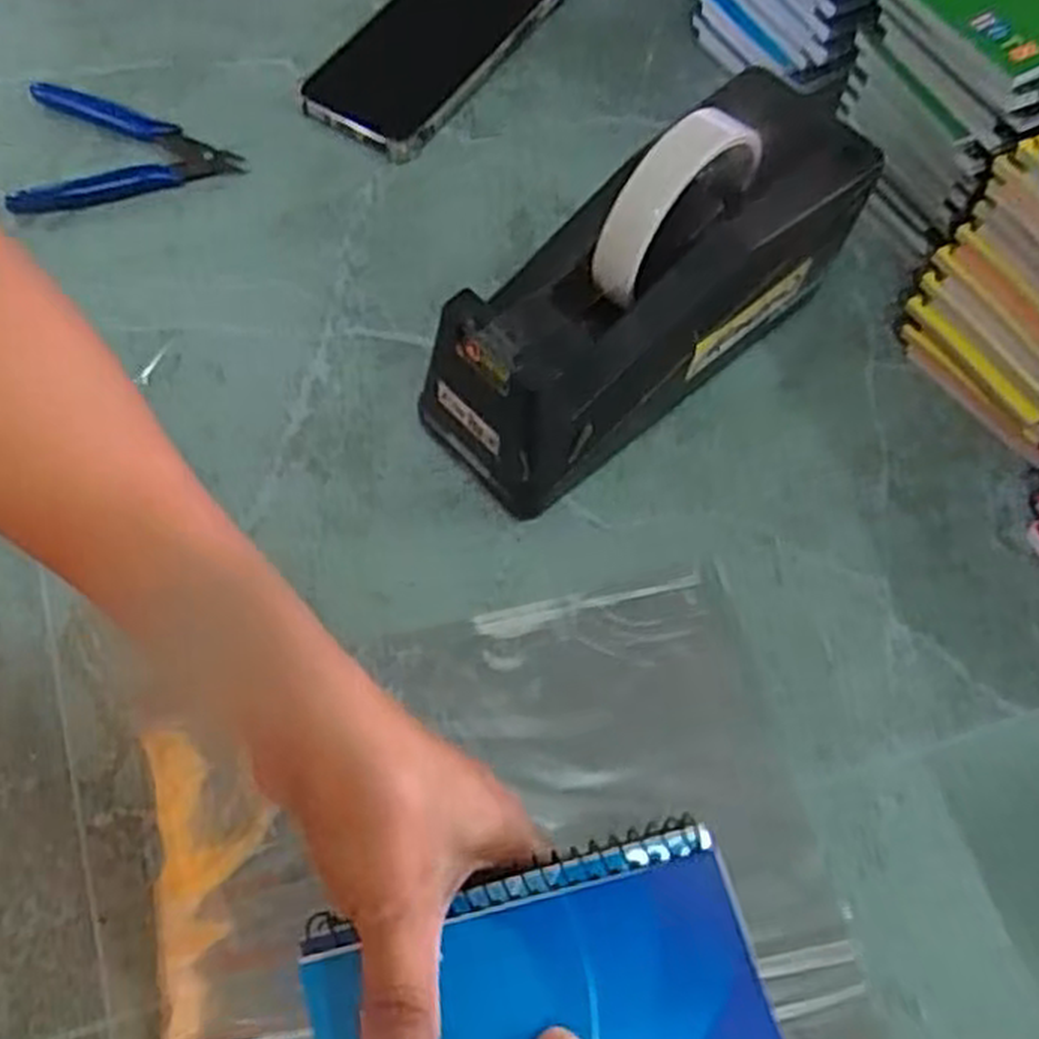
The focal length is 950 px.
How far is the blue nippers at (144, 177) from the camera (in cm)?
51.5
